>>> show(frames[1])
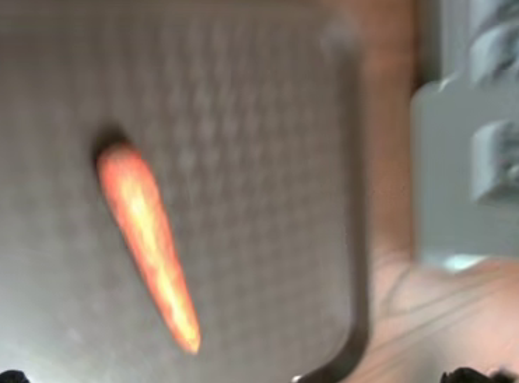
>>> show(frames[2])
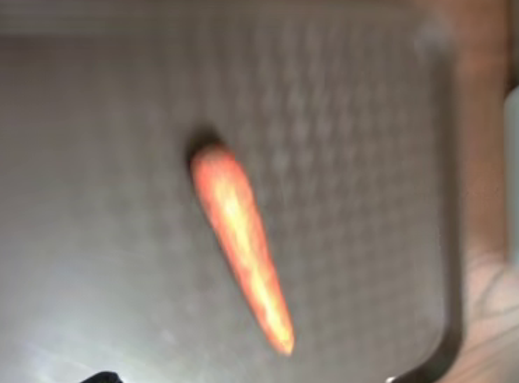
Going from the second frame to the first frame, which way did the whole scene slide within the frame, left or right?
left

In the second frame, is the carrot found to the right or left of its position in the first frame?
right

